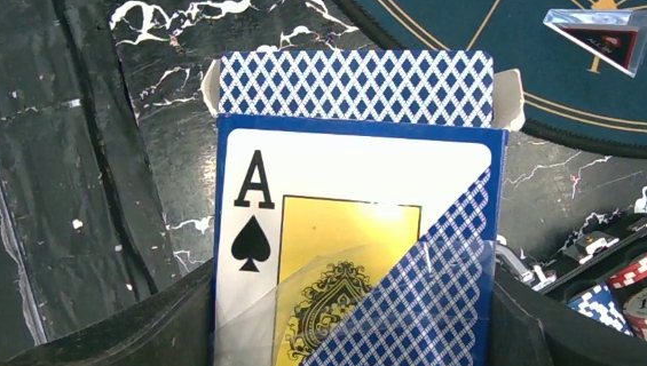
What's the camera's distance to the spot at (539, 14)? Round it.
That's 31cm.

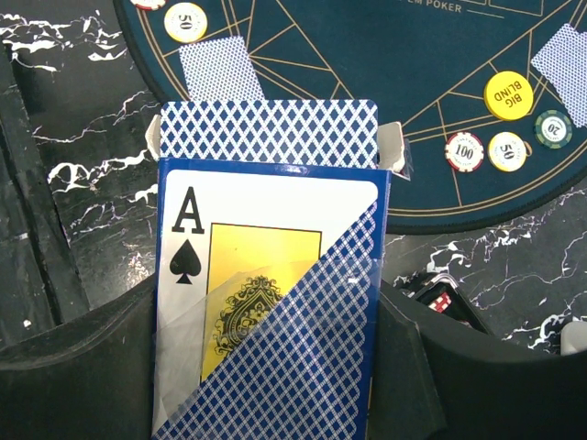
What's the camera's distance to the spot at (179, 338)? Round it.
That's 11cm.

